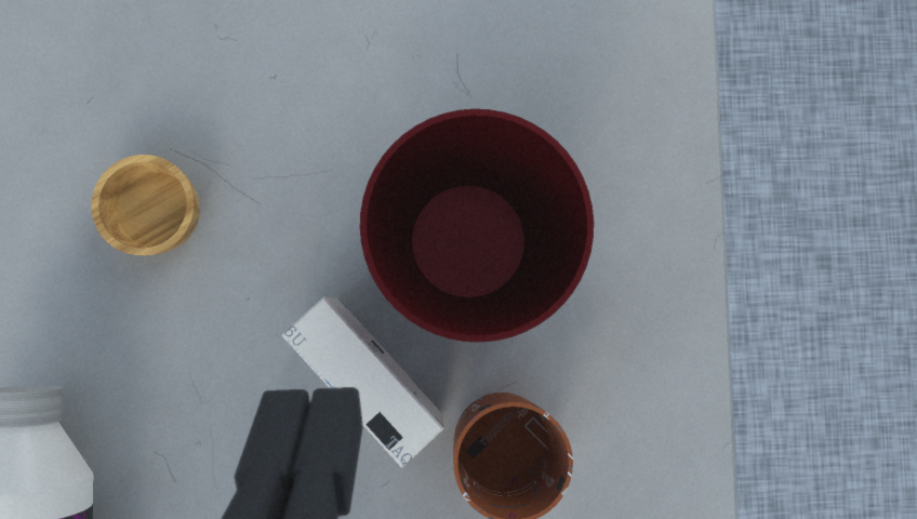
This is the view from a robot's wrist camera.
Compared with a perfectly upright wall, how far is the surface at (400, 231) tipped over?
Approx. 20°.
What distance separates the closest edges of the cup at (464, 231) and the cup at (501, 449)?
Approx. 26 mm.
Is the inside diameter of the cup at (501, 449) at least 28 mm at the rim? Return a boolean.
True
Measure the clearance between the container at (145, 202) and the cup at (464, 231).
Approx. 81 mm.
